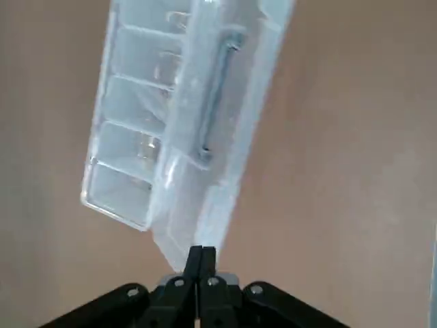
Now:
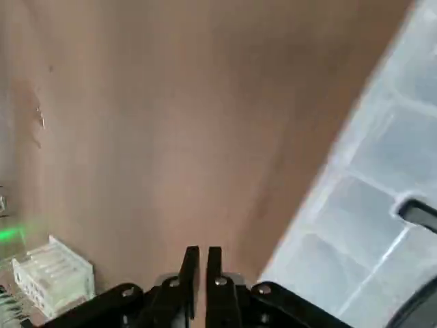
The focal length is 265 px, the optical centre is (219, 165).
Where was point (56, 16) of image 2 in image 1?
out of view
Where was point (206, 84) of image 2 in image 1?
[53, 24]
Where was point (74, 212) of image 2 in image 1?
out of view
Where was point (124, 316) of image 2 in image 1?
on the gripper
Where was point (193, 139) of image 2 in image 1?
[52, 72]
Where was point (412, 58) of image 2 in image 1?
out of view
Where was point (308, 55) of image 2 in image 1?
out of view
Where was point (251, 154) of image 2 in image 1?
[95, 69]
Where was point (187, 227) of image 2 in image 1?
[60, 154]
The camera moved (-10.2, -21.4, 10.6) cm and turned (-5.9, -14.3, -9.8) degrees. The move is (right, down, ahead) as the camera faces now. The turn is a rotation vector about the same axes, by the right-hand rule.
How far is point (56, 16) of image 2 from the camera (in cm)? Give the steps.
Same point in image 1: out of view, so can't triangulate
Estimated depth: about 56.8 cm
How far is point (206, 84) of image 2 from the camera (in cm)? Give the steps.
Same point in image 1: (53, 24)
Lens distortion: small
Corrected for the turn = (53, 24) rotated by (5.9, 14.3, 9.8) degrees = (153, -16)
Parallax in y = -16 - 84 = -100 px
Pixels from centre = -16 - 165 = -181 px
Depth = (focal length * move down - pixels from centre * move ahead) / parallax = (265 * (-21.4) - (-181) * 10.6) / (-100) = (-5671 - (-1918.6)) / (-100) = -3752.4 / (-100) = 37.5 cm
